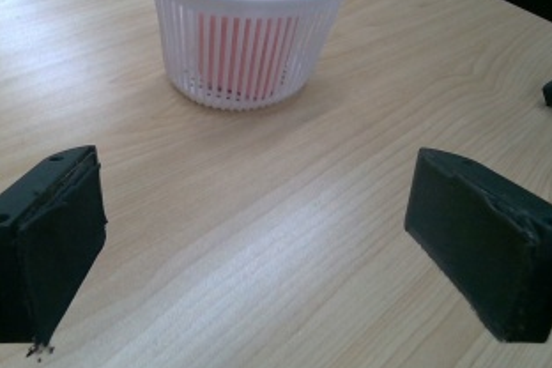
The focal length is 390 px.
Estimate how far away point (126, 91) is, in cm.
31.1
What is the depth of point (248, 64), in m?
0.265
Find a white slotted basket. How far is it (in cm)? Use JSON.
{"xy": [243, 43], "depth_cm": 25.2}
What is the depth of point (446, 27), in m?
0.420
